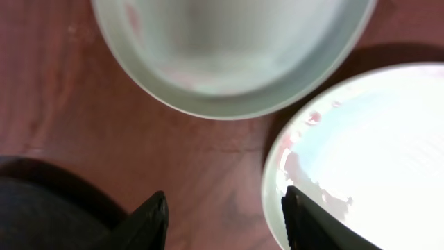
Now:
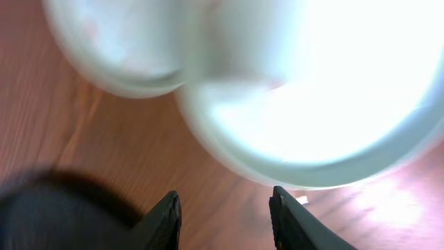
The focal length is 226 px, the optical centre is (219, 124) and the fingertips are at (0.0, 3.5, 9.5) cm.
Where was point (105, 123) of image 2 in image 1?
[77, 113]
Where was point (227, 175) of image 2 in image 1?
[209, 171]
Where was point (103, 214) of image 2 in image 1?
[76, 207]
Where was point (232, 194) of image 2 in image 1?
[213, 190]
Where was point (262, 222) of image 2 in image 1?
[244, 218]
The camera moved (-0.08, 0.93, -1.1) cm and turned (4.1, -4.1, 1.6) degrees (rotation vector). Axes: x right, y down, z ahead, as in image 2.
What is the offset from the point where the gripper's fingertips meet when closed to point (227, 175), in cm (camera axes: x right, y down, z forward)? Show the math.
Same point in image 1: (209, 171)
Lens distortion: small
Without the rotation = (209, 171) rotated by (-4.1, 4.1, -1.6) degrees = (227, 188)
Parallax in y = 188 - 175 = 13 px
Pixels from centre = 188 - 124 = 64 px
Depth = (focal length × move down - pixels from centre × move ahead) / parallax = (226 × 0.93 - 64 × (-1.1)) / 13 = (210.18 - (-70.4)) / 13 = 280.58 / 13 = 21.6 cm
Right of the camera = (x - centre x) × depth / focal length = (227 - 219) × 21.6 / 226 = 0.8 cm
Down from the camera = (y - centre y) × depth / focal length = (175 - 124) × 21.6 / 226 = 4.9 cm
Offset = (right, down, depth) - fingertips = (0.8, 4.9, 21.6) - (0.0, 3.5, 9.5) = (0.8, 1.4, 12.1) cm
Would the fingertips close on that exact spot? no
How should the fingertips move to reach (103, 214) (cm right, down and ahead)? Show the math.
Same point in image 1: (76, 207)
Lens distortion: small
Without the rotation = (76, 207) rotated by (-4.1, 4.1, -1.6) degrees = (96, 226)
Parallax in y = 226 - 214 = 12 px
Pixels from centre = 226 - 124 = 102 px
Depth = (focal length × move down - pixels from centre × move ahead) / parallax = (226 × 0.93 - 102 × (-1.1)) / 12 = (210.18 - (-112.2)) / 12 = 322.38 / 12 = 26.9 cm
Right of the camera ≈ -14.1 cm
Down from the camera ≈ 10.8 cm
Offset = (right, down, depth) - fingertips = (-14.1, 10.8, 26.9) - (0.0, 3.5, 9.5) = (-14.1, 7.3, 17.4) cm
Would the fingertips close on that exact spot? no
